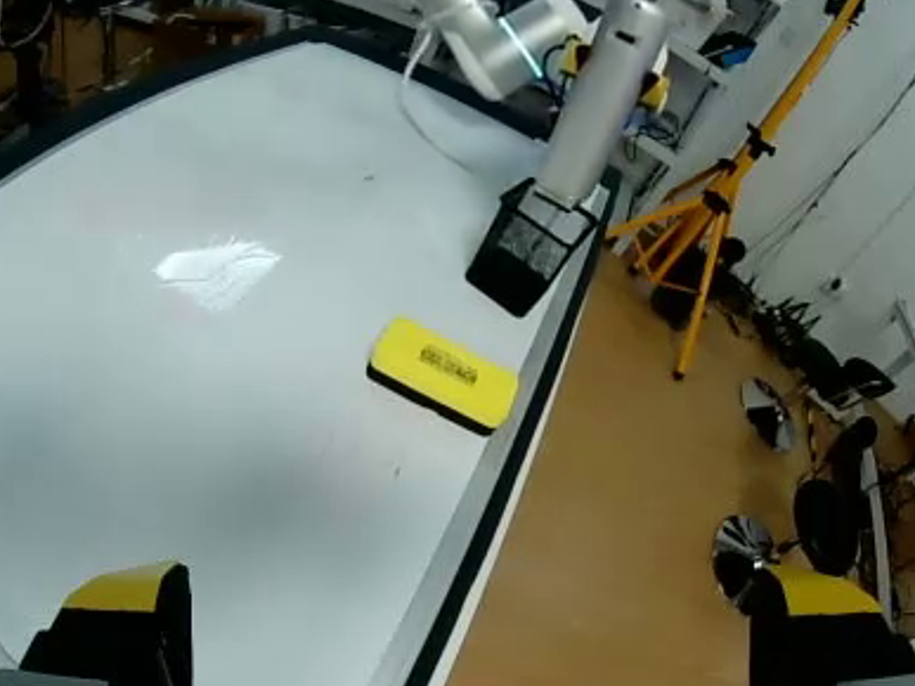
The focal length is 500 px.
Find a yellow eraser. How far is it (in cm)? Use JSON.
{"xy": [429, 370], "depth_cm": 36.6}
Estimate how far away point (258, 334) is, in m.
0.358
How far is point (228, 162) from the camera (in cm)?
46.2
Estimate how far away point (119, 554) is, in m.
0.227
